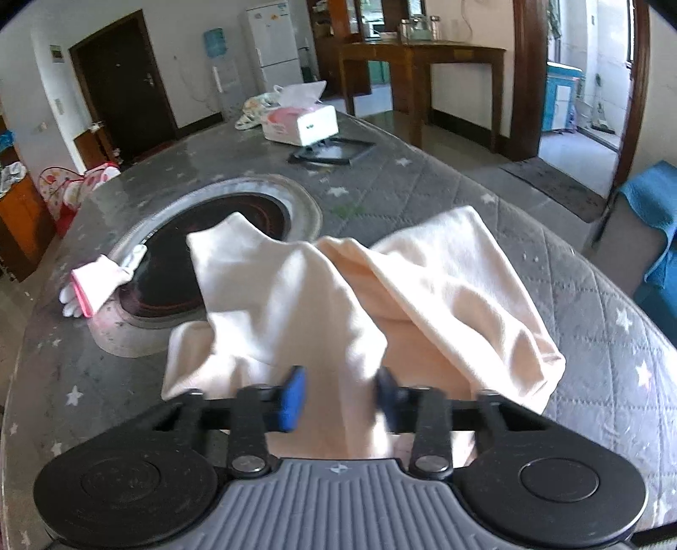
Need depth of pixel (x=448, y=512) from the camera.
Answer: Roughly 0.04 m from the viewpoint.
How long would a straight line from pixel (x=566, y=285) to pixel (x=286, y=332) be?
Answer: Around 0.24 m, point to point.
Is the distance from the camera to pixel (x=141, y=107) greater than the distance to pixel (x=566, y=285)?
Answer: Yes
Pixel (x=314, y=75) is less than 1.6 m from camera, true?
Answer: No
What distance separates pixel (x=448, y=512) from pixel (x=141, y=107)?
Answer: They're about 4.61 m apart.
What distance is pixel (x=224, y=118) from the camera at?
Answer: Roughly 3.36 m.
